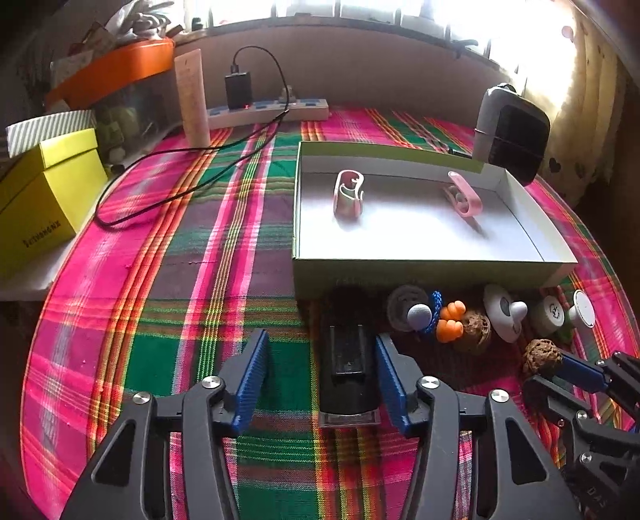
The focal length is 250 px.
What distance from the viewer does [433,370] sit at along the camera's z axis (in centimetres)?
11.6

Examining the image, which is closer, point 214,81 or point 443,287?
point 443,287

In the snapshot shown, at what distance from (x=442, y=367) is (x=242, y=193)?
207 millimetres

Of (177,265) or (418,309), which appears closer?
(418,309)

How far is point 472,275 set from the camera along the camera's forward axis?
126 millimetres

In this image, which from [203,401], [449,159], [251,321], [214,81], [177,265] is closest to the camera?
[203,401]

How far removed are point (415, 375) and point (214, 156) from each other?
0.308 meters

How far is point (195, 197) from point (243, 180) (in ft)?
0.162

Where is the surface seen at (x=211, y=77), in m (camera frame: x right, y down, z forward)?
(-0.237, -0.427, 0.375)

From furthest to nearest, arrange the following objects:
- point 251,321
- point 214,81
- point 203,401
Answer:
1. point 214,81
2. point 251,321
3. point 203,401

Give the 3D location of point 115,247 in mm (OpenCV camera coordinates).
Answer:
(-185, -22, 167)

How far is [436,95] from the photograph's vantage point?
443 mm

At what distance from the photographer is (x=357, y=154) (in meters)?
0.212

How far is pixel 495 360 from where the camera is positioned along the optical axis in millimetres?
116

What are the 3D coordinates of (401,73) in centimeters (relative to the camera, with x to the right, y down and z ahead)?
(18.7, -45.6, 40.9)

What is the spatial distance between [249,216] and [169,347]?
0.383 ft

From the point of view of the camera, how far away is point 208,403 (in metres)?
0.066

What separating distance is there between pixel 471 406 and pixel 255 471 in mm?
96

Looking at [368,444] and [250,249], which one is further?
[250,249]

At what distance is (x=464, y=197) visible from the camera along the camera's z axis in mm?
194

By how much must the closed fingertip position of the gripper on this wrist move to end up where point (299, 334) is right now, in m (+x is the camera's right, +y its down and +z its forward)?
(-0.011, -0.001, -0.002)

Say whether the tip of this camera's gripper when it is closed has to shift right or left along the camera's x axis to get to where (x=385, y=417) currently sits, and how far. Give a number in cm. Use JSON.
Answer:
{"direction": "right", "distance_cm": 3.2}

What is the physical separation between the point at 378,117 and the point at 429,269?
40.3 cm

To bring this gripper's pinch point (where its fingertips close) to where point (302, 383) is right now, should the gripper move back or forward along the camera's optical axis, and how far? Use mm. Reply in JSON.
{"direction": "back", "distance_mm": 18}

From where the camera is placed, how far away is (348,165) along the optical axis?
0.220m

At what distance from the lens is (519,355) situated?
116 mm

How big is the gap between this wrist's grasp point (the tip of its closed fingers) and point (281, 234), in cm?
8.1
